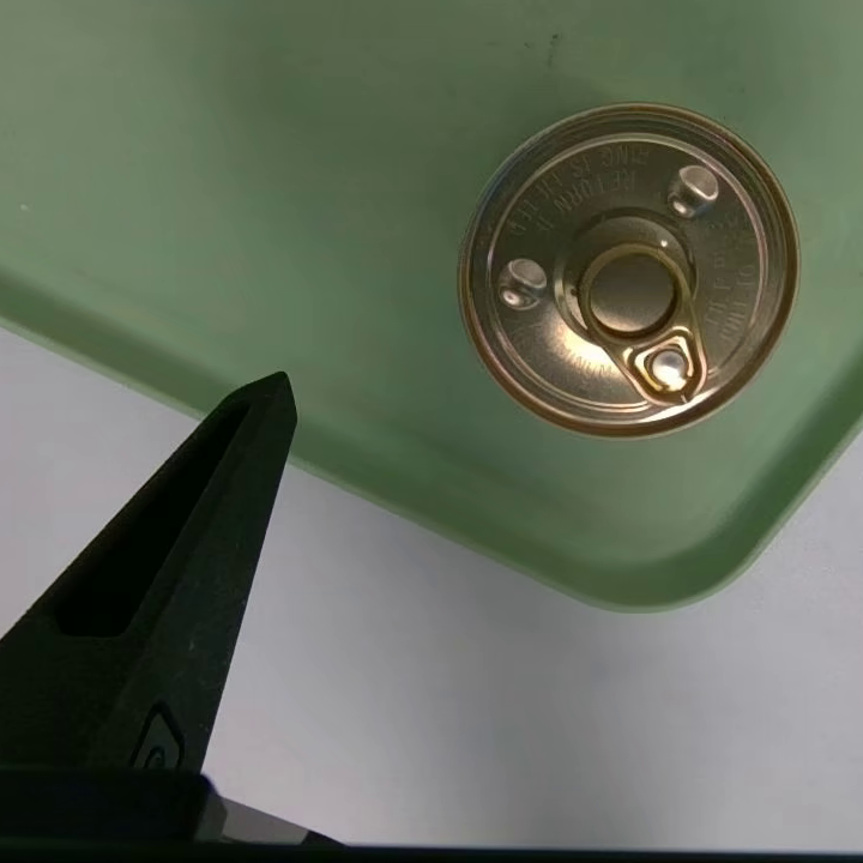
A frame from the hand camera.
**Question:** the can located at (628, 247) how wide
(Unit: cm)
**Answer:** 7 centimetres.

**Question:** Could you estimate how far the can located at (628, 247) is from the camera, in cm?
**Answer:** 15 centimetres.

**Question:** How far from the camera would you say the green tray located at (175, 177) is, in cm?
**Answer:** 18 centimetres.

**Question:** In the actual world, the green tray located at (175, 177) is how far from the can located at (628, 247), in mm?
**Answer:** 106 millimetres.

